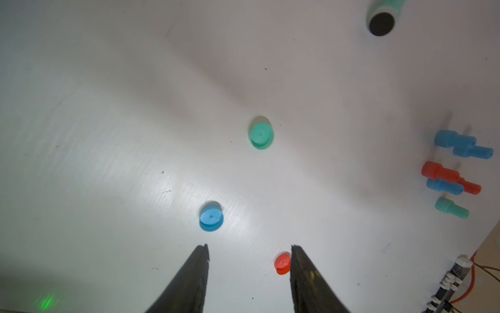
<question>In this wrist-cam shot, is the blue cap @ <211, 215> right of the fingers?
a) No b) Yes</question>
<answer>a)</answer>
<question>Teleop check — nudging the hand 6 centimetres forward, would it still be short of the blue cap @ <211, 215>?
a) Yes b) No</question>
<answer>a)</answer>
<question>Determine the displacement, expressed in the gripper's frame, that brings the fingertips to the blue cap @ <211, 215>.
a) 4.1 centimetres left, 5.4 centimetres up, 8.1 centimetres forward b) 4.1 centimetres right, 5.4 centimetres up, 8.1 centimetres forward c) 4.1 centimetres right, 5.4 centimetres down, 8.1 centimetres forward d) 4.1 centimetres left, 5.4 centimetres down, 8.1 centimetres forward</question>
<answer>d)</answer>
